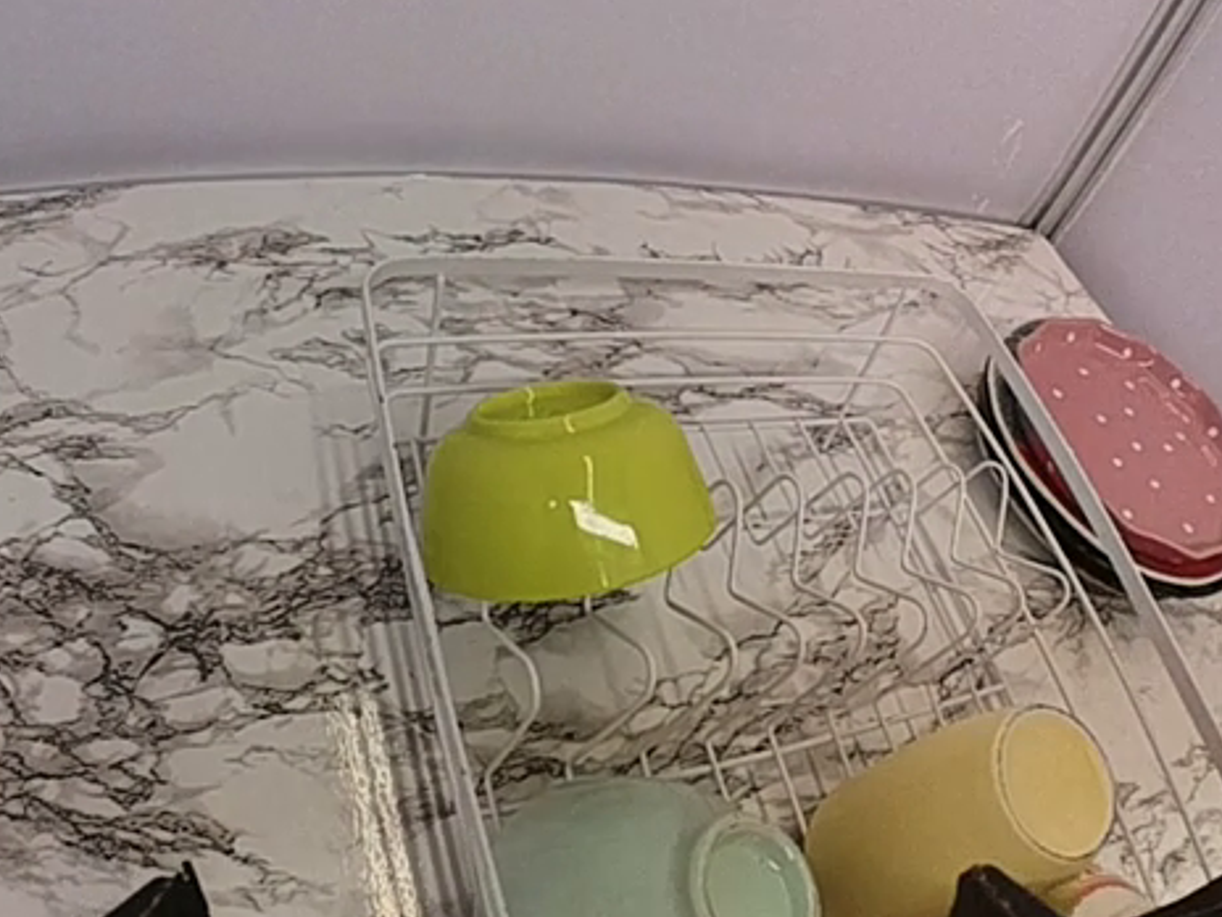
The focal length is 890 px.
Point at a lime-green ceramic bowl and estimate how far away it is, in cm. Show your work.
Pixel: (564, 494)
Opposite edges: (425, 498), (704, 484)
Span in the image = √((704 − 425)² + (498 − 484)²) = 279 px
Real span ≈ 9.8 cm
Distance from the camera = focal length × real span ÷ span in the image = 890 × 9.8 ÷ 279 = 31.3 cm
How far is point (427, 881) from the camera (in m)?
0.303
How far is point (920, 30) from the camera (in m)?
0.589
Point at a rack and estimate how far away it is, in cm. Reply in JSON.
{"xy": [880, 588], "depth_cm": 44.2}
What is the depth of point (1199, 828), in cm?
39.2
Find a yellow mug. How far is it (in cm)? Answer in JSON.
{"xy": [1004, 786], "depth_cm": 23.8}
